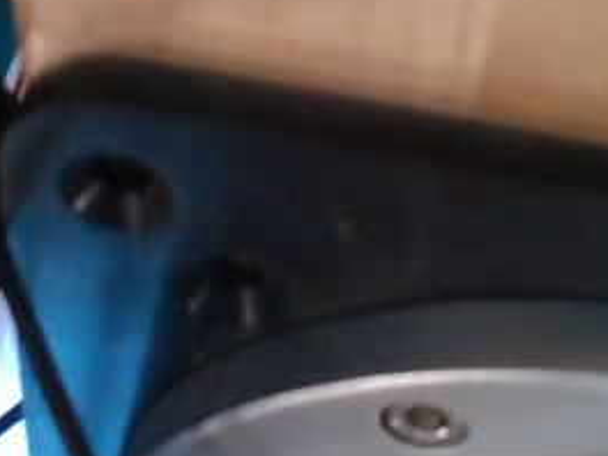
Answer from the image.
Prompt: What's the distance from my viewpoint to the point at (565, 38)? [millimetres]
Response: Approx. 122 mm.

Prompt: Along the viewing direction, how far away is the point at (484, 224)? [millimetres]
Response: Approx. 133 mm.

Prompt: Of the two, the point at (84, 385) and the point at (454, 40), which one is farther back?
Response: The point at (84, 385).

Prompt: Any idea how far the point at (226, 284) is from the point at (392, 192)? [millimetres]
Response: Approx. 25 mm.

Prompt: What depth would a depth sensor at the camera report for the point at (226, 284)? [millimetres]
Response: Approx. 148 mm.

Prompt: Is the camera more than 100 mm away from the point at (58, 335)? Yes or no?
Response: Yes.

